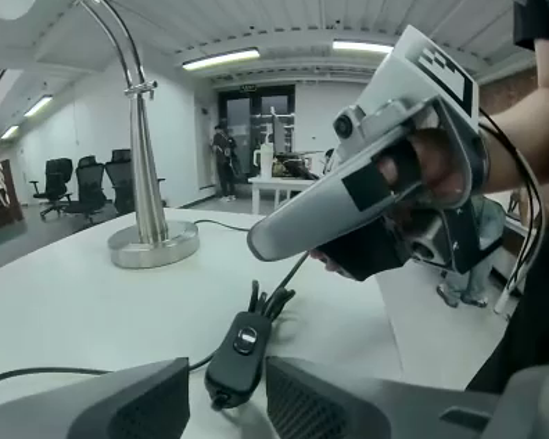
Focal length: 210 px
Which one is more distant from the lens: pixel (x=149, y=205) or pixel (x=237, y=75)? Pixel (x=237, y=75).
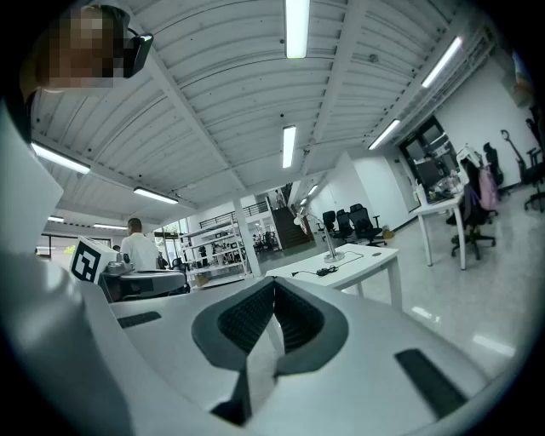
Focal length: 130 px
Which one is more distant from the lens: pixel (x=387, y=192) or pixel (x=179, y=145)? Pixel (x=387, y=192).
